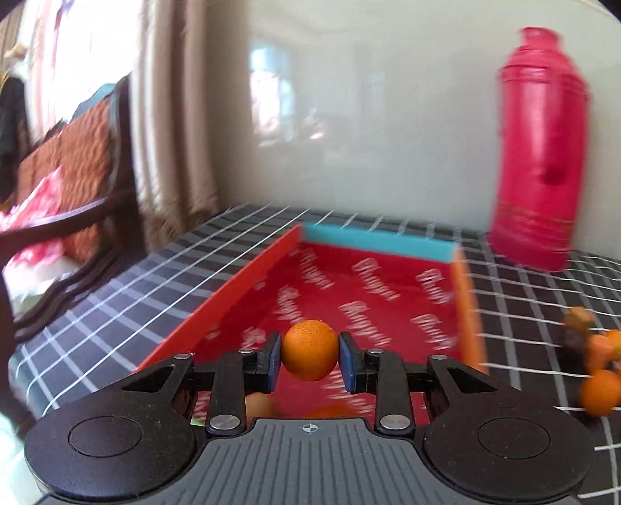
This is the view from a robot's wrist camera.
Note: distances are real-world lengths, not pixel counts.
Straight-line distance, the point at (x=238, y=182) to the point at (x=421, y=276): 47.7 cm.
Measured from the camera, the farther of the point at (x=421, y=276) and the point at (x=357, y=159) is the point at (x=357, y=159).
The point at (x=298, y=345) is at a depth of 12.4 cm.
The point at (x=282, y=373) and the point at (x=298, y=345) are 8.1 cm apart.
The point at (x=107, y=92) lies at roughly 55.9 cm from the camera.
In terms of distance to the camera, between the point at (x=167, y=190) and the point at (x=282, y=373) the larger belongs to the point at (x=167, y=190).
Measured from the camera, the point at (x=238, y=182) is 61.4 cm away.
In the real scene, the point at (x=107, y=92) and the point at (x=357, y=159) are separated by 73.5 cm, point to point.
